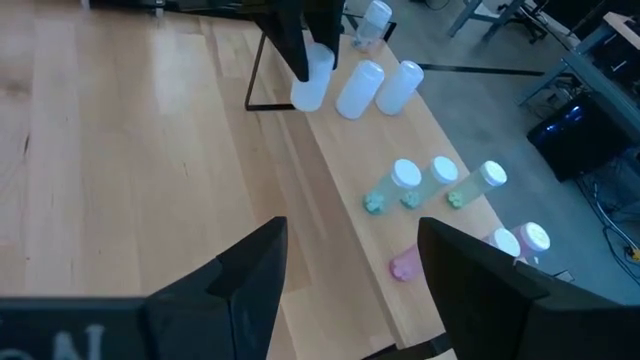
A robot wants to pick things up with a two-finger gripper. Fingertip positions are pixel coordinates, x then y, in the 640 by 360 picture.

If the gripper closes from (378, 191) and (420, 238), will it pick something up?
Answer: No

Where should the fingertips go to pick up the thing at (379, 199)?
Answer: [[370, 171], [409, 209]]

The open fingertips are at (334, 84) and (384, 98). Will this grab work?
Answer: Yes

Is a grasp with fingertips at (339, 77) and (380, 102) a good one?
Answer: Yes

